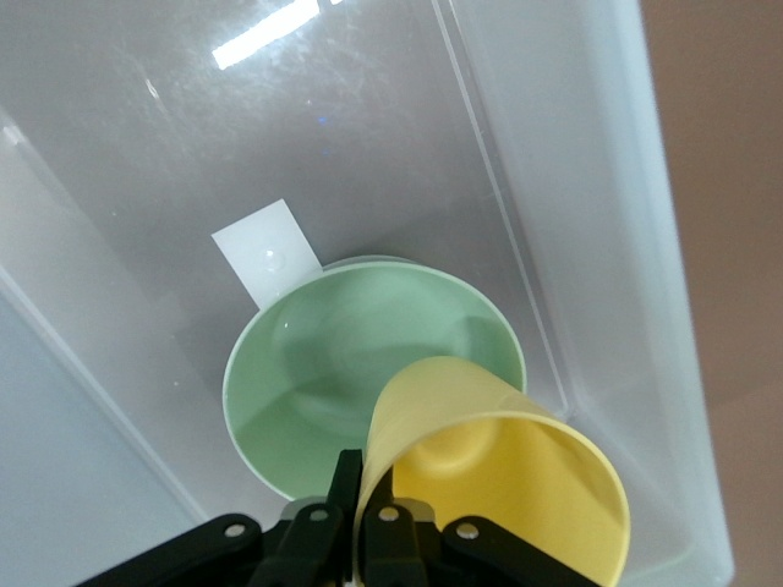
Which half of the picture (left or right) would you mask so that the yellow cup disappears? Right
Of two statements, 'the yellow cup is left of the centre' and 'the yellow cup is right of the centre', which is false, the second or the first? The first
